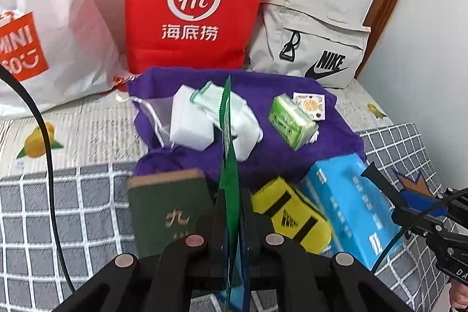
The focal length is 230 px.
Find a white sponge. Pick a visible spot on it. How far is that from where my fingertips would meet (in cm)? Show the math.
Where the fingertips would meet: pixel (231, 197), depth ≈ 13.1 cm
White sponge: pixel (191, 127), depth ≈ 27.5 cm
Ahead = object depth - fingertip depth = 27.5 - 13.1 = 14.4 cm
Right of the fingertips ≈ -4.9 cm
Down from the fingertips ≈ -4.8 cm
Distance = √(ahead² + right² + down²) = √(14.4² + (-4.9)² + (-4.8)²) = 16.0 cm
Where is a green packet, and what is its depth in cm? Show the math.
Location: (287, 117)
Edge pixels: (272, 104), (310, 141)
Size in pixels = √((310 - 272)² + (141 - 104)²) = 53 px
Physical size ≈ 8.2 cm
Distance = focal length × physical size / size in pixels = 230 × 8.2 / 53 = 35.6 cm
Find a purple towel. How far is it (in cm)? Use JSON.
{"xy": [340, 144], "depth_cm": 36.6}
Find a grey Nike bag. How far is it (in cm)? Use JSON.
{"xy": [301, 36], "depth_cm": 40.4}
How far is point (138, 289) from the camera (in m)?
0.06
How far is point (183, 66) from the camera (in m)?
0.40
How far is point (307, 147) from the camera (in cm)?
35.5
